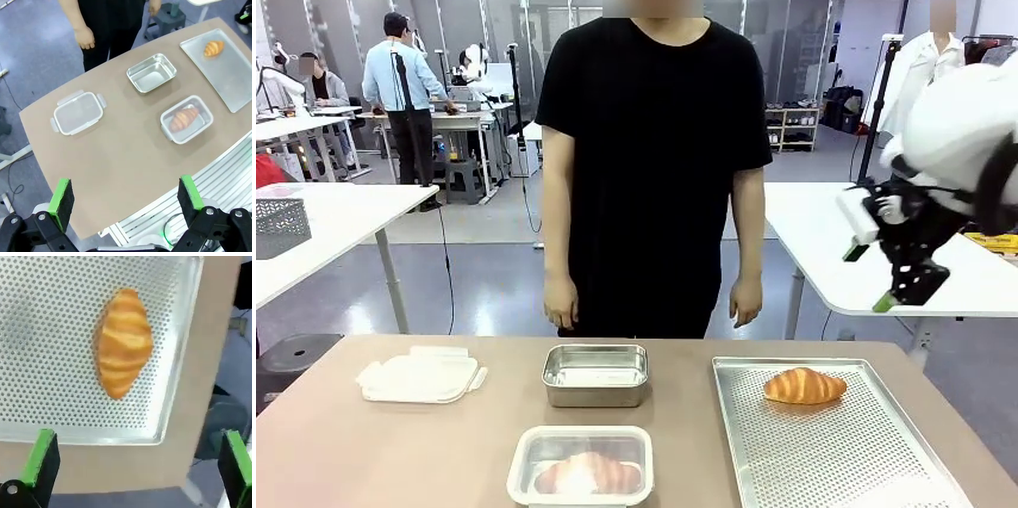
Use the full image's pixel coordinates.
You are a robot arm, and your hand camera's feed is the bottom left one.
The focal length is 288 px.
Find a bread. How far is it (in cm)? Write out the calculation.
Pixel: (123, 345)
Edge pixels: (123, 289), (123, 397)
Apparent size = 397 - 289 = 108 px
Physical size ≈ 14.0 cm
Depth = focal length * physical size / apparent size = 288 * 14.0 / 108 = 37.3 cm
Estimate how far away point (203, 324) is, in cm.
44.3
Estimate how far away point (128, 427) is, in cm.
42.7
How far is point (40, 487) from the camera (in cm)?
10.3
